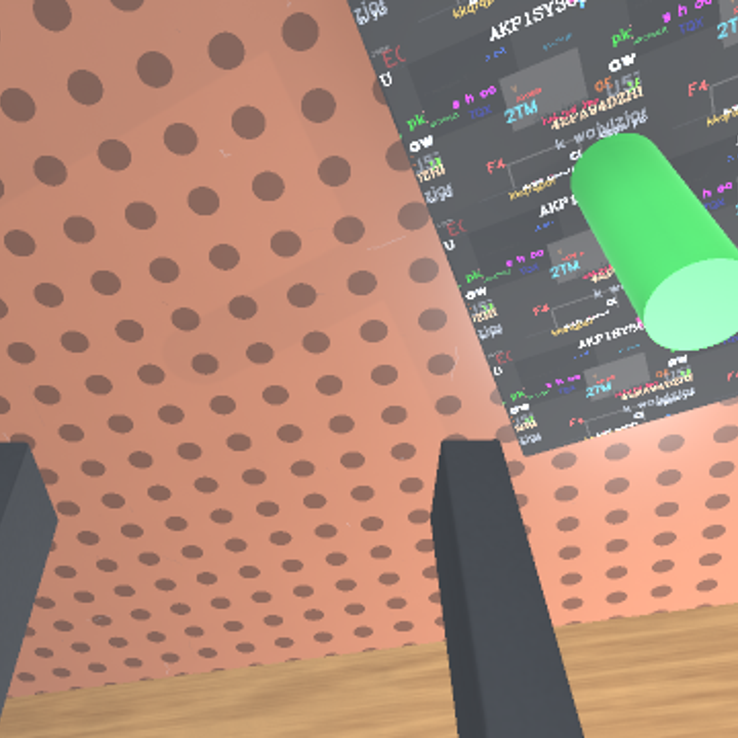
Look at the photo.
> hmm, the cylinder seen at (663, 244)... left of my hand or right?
right
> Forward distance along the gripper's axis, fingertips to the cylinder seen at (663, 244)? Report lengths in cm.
12.3 cm
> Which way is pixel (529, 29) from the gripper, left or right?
right
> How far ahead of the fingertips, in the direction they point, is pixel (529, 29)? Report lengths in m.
0.191 m
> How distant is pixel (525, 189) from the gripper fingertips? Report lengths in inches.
8.6 in
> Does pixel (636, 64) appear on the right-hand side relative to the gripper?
yes
